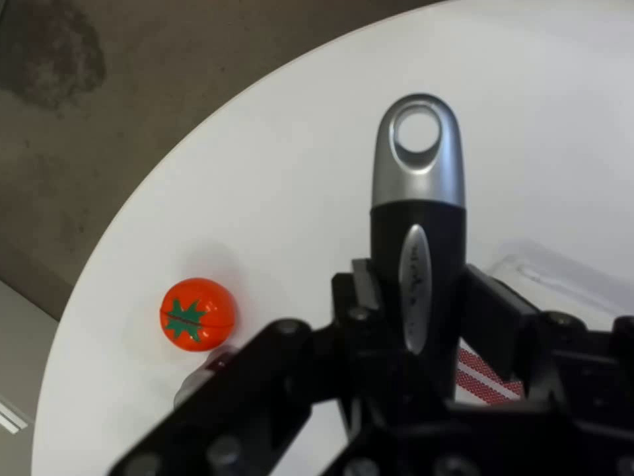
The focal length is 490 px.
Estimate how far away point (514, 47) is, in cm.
34.2
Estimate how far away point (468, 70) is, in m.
0.35
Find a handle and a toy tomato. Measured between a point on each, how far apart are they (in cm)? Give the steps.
Handle: pixel (419, 215), depth ≈ 14.8 cm
Toy tomato: pixel (199, 306), depth ≈ 37.9 cm
Gap across the image ≈ 14.0 cm
Depth gap = 37.9 - 14.8 = 23.1 cm
Straight-line distance = sqrt(gap across the image^2 + depth gap^2) = sqrt(14.0^2 + 23.1^2) = 27.0 cm
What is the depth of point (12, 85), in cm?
143.8
